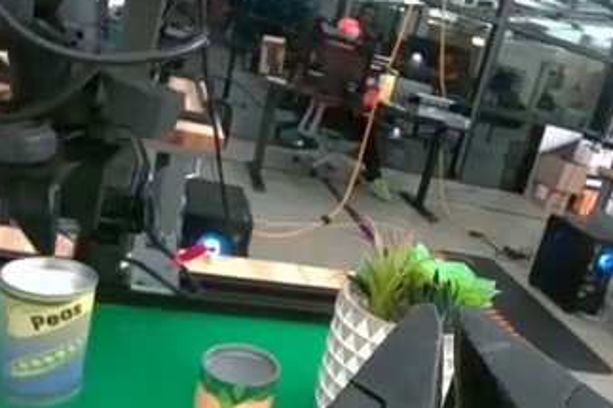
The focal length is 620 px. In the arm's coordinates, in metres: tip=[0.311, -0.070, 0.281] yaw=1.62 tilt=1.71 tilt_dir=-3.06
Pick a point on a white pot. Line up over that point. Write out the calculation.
White pot: pixel (359, 331)
Where the gripper would land: below the picture
Error right in the picture ~ 0.001 m
Error up in the picture ~ 0.376 m
Picture right, in the arm's axes = (cos(yaw), sin(yaw)) = (cos(1.62), sin(1.62)) = (-0.049, 0.999)
Picture up, in the arm's axes = (-sin(yaw), cos(yaw)) = (-0.999, -0.049)
Move = error right * picture right + error up * picture up = 0.001 * (-0.049, 0.999) + 0.376 * (-0.999, -0.049) = (-0.376, -0.017) m
Goal = tip + move = (0.311, -0.070) + (-0.376, -0.017) = (-0.065, -0.087) m
Length of the move = sqrt((-0.376)**2 + (-0.017)**2) = 0.376 m
Lined up already (within 0.02 m)? 0.376 >= 0.02, so no
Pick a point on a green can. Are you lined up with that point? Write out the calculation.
Green can: pixel (241, 370)
Where the gripper would land: below the picture
Error right in the picture ~ -0.082 m
Error up in the picture ~ 0.359 m
Picture right, in the arm's axes = (cos(yaw), sin(yaw)) = (cos(1.62), sin(1.62)) = (-0.049, 0.999)
Picture up, in the arm's axes = (-sin(yaw), cos(yaw)) = (-0.999, -0.049)
Move = error right * picture right + error up * picture up = -0.082 * (-0.049, 0.999) + 0.359 * (-0.999, -0.049) = (-0.355, -0.100) m
Goal = tip + move = (0.311, -0.070) + (-0.355, -0.100) = (-0.044, -0.170) m
Length of the move = sqrt((-0.355)**2 + (-0.100)**2) = 0.369 m
Lined up (within 0.02 m)? 0.369 >= 0.02, so no
